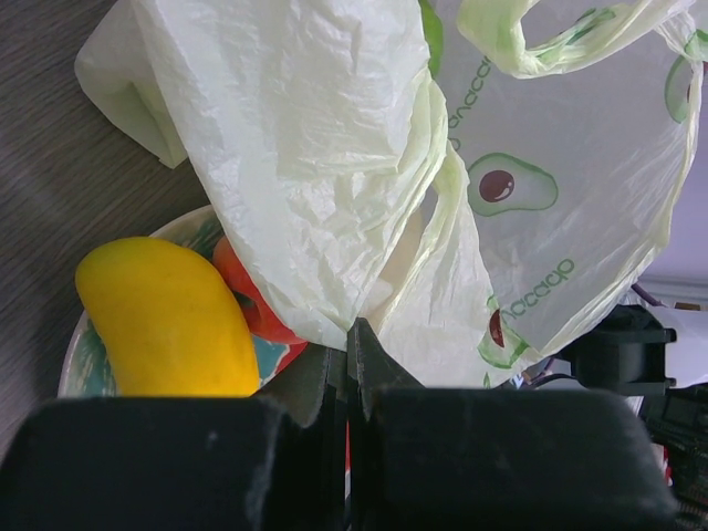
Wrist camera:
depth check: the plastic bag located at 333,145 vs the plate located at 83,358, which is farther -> the plate
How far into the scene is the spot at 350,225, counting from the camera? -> 13.1 centimeters
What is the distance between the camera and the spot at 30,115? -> 19.8 centimeters
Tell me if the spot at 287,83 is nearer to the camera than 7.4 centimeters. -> no
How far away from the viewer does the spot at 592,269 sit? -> 23.9 centimeters
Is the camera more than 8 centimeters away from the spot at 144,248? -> yes
